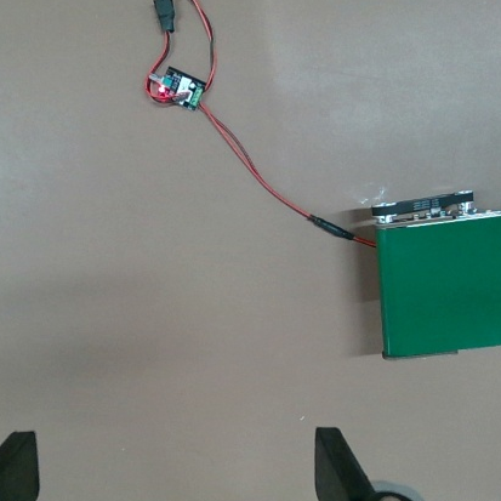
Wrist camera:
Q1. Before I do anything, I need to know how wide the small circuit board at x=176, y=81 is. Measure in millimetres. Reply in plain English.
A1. Maybe 35 mm.

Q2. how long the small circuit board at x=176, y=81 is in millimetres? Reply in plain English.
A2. close to 51 mm

